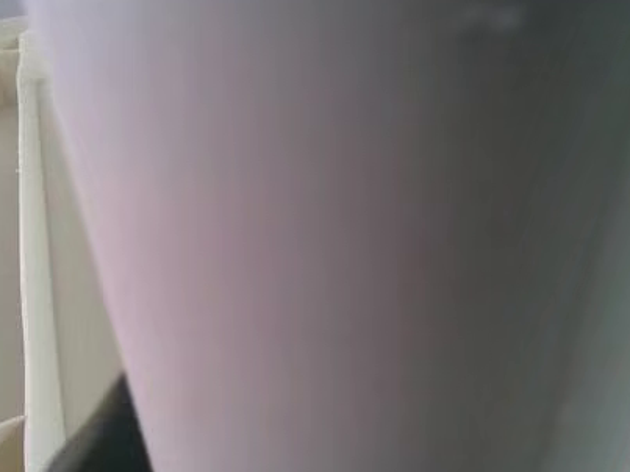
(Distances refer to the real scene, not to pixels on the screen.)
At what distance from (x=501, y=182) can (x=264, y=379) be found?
2.6 cm

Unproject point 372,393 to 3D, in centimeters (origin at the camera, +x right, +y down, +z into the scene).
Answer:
(0.5, 1.3, 5.4)

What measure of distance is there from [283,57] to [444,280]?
0.067 feet

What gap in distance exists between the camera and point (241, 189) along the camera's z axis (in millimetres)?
50

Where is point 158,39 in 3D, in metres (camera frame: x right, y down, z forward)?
(-0.012, -0.015, 0.048)

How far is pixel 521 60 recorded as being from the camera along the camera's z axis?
1.70 inches

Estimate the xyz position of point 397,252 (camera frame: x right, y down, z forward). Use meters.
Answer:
(0.006, 0.001, 0.049)

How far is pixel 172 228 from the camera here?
5.4 centimetres

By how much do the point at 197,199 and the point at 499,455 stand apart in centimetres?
3.5

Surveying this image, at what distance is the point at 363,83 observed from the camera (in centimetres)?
4.5

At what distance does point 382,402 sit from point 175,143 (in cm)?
2.8

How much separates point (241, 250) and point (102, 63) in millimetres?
19

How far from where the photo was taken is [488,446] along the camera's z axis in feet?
0.184

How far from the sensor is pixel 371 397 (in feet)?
0.177

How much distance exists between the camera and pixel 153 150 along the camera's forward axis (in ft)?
0.172

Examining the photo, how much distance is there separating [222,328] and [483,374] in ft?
0.074

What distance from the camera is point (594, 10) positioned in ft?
0.141

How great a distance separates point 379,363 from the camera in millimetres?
53
